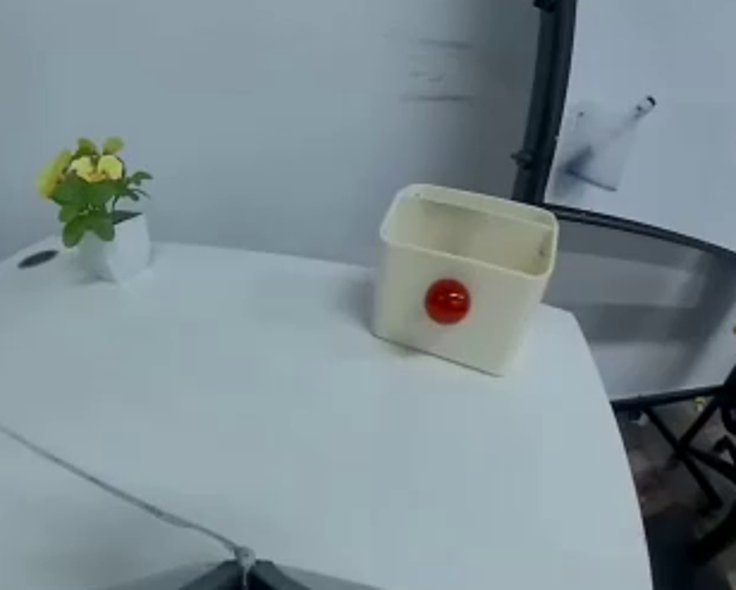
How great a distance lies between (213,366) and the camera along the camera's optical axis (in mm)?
250

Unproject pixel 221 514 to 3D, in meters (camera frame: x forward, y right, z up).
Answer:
(0.148, -0.070, -0.110)

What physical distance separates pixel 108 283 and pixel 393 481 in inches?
14.96

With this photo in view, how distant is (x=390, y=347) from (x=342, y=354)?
42 mm

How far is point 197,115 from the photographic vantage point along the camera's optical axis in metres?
0.614

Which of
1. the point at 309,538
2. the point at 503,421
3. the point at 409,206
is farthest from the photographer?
the point at 409,206

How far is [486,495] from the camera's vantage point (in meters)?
0.187

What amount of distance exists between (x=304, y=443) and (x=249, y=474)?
3.9cm

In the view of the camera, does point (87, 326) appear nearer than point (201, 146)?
Yes

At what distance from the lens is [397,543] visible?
153mm

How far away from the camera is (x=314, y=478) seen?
0.588 ft

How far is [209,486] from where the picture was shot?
162 mm

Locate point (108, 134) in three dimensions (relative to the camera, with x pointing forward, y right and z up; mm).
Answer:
(566, -454, 332)

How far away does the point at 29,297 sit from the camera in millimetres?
320

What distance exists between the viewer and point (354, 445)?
205 mm

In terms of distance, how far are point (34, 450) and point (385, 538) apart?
8.92 inches

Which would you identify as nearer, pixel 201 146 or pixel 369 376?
pixel 369 376

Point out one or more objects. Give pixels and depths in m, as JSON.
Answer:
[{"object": "tape", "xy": [53, 459], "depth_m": 0.150}]
